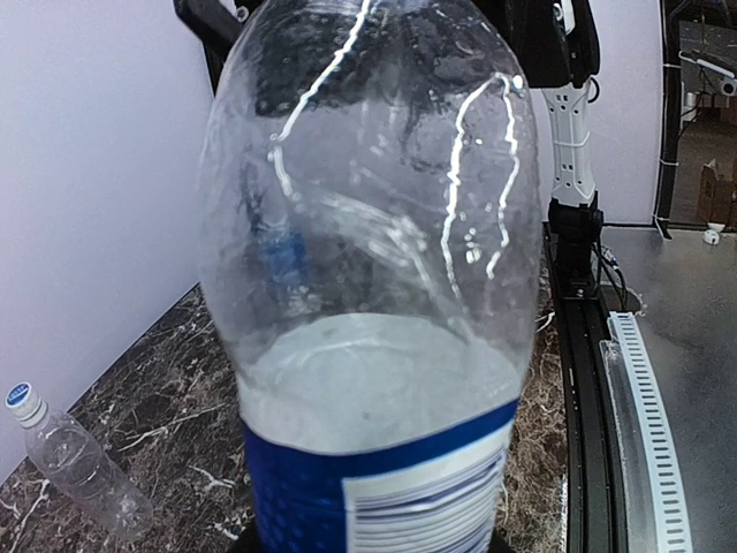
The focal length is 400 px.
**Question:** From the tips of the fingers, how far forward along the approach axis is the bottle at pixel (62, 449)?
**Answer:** 10.0cm.

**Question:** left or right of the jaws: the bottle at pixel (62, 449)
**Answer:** I'd say left.

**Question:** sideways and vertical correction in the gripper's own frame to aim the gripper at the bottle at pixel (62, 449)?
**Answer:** It's 25.0cm left and 14.3cm down in the gripper's frame.

